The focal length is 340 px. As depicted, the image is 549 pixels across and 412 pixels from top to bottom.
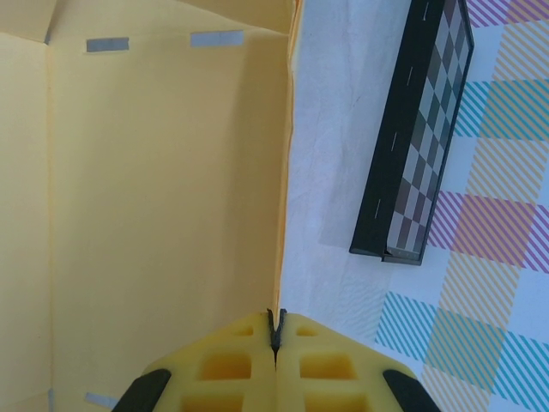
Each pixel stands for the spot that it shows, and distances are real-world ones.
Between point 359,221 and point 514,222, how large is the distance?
24.3 centimetres

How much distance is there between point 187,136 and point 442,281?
498 millimetres

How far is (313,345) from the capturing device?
0.234 ft

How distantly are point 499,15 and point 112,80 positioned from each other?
61.1cm

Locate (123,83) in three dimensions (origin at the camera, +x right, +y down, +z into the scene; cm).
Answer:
(-5.6, -4.7, 12.8)

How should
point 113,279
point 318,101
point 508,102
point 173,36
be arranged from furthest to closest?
1. point 508,102
2. point 318,101
3. point 113,279
4. point 173,36

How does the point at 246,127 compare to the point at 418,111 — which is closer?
the point at 246,127

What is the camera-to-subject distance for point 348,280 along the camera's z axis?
420mm

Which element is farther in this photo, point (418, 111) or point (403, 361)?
point (403, 361)

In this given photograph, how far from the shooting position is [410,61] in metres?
0.395

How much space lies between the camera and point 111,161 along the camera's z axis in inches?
5.29

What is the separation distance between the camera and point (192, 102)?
0.410 ft

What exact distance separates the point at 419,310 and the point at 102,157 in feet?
1.702

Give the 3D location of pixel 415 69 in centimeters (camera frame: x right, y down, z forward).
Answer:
(16.9, -16.0, 38.9)

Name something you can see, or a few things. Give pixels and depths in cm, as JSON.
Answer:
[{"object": "broad panel", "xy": [163, 214], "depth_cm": 13.5}]

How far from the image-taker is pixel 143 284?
0.459 feet

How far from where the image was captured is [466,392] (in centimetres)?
47.1

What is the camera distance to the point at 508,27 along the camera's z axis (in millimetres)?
502
